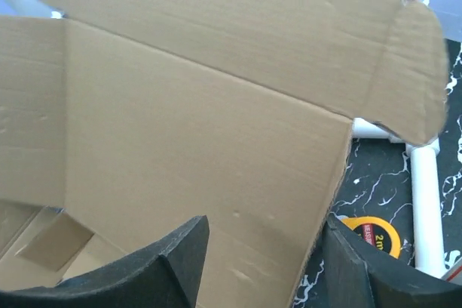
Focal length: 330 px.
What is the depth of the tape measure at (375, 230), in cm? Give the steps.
Real size ≈ 5.1 cm
Opposite edges: (353, 217), (400, 246)
Apparent size = √((400 − 353)² + (246 − 217)²) = 55 px
Depth = focal length × real size ÷ apparent size = 330 × 5.1 ÷ 55 = 30.6 cm
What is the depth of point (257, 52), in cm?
18.5
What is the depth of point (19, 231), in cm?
32.0
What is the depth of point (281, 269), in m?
0.213
